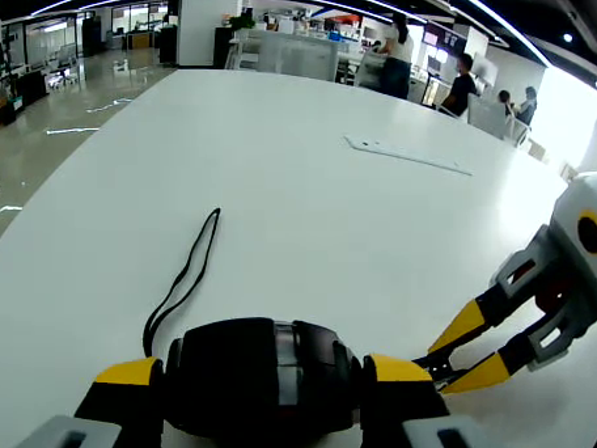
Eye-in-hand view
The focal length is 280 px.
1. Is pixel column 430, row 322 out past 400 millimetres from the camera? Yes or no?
no
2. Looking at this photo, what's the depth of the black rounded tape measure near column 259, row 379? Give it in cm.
It's roughly 7.9 centimetres from the lens.
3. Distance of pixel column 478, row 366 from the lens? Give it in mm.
132 millimetres, roughly.
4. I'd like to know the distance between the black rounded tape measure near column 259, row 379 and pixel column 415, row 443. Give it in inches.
approx 2.1 inches
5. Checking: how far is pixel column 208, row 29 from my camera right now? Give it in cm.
397.4 centimetres or so.
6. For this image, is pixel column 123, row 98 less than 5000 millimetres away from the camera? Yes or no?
yes
